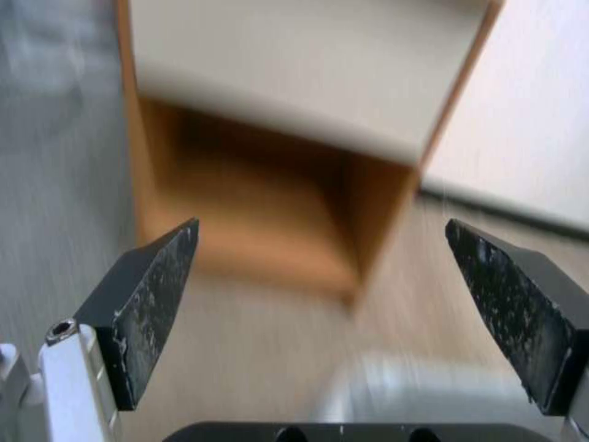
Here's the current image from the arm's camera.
[request] need distance the point at (58, 83) to the point at (352, 361)
In centimetres, please. Roughly is fine.
[reply] 85 cm
[request] Not the pixel distance, the real one: how far is the point at (217, 115) from the point at (510, 17) (centimetres)? Roughly is fine.
[reply] 67 cm
[request] In this picture, how far from the camera is the point at (565, 244) (centimetres)? Roughly is fine.
[reply] 97 cm
[request] Is the point at (215, 352) further away from the camera than the point at (510, 17)? Reply YES or NO.
[reply] NO
[request] Report the depth value at the point at (64, 213). In centimetres, please. Roughly is fine.
[reply] 53 cm
[request] Is the point at (217, 115) nearer to the camera than the point at (352, 361), or the other way round?
[reply] The point at (352, 361)
